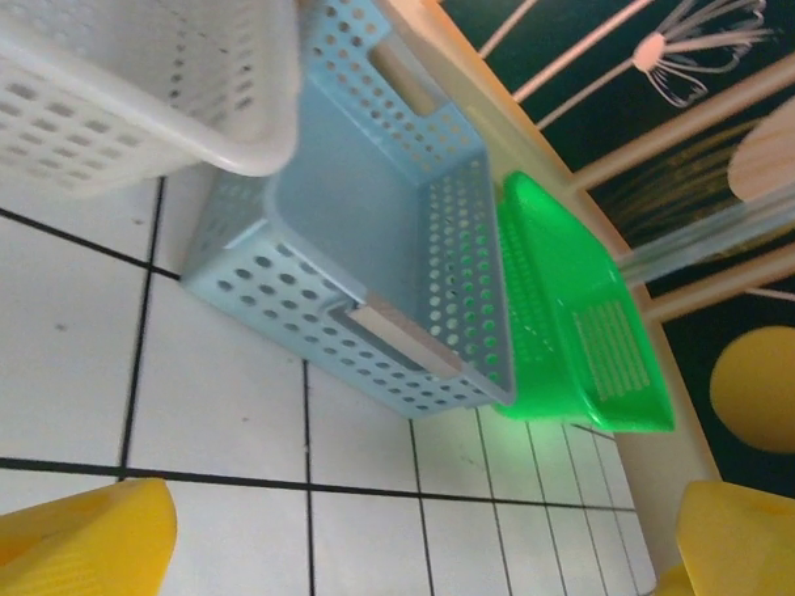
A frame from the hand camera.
Seen from the wrist camera, the light blue basket at (356, 256) is offset from the fingertips by 5 centimetres left.
Expressed in the hand's own frame, the displacement to the white basket at (123, 92) is 9 centimetres left, 6 centimetres up and 9 centimetres forward.
The photo places the light blue basket at (356, 256) at a depth of 40 centimetres.
